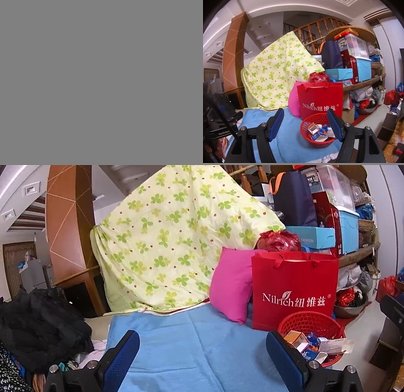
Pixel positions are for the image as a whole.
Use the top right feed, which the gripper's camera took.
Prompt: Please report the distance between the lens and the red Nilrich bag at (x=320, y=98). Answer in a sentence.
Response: The red Nilrich bag at (x=320, y=98) lies at roughly 484 mm from the camera.

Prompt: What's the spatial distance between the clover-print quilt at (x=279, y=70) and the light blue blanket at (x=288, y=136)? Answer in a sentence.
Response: Taking depth into account, the clover-print quilt at (x=279, y=70) and the light blue blanket at (x=288, y=136) are 1087 mm apart.

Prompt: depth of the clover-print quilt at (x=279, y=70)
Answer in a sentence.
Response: The photo places the clover-print quilt at (x=279, y=70) at a depth of 1270 mm.

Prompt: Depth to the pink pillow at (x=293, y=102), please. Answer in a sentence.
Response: From the lens, the pink pillow at (x=293, y=102) is about 774 mm away.

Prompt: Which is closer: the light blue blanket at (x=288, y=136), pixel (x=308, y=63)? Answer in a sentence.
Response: The light blue blanket at (x=288, y=136) and pixel (x=308, y=63) differ in depth, and the closer of them is the light blue blanket at (x=288, y=136).

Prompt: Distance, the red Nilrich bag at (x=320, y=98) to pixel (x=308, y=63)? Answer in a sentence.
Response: The straight-line distance between the red Nilrich bag at (x=320, y=98) and pixel (x=308, y=63) is 576 mm.

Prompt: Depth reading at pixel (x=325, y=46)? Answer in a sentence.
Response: Pixel (x=325, y=46) sits 765 mm from the camera.

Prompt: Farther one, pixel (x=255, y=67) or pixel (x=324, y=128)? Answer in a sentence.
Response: As for pixel (x=255, y=67) and pixel (x=324, y=128), the farther away is pixel (x=255, y=67).

